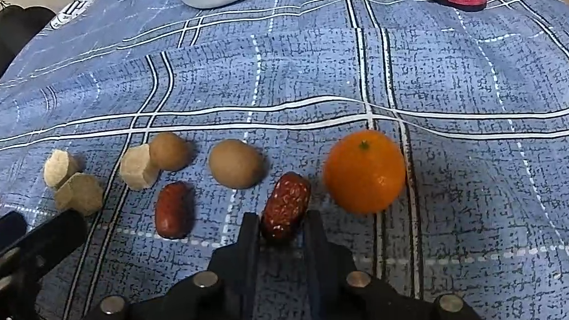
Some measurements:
Q1. Does the wrinkled date near (286,200) stretch wider than 3 cm? Write 1 for yes and 0 for no.
A1. 0

Q2. Need the wrinkled date near (286,200)'s length. Use cm. Digits only.
A2. 2.9

Q3. Wider than 1.4 cm? I mean the orange near (364,170). Write 1 for yes and 0 for no.
A3. 1

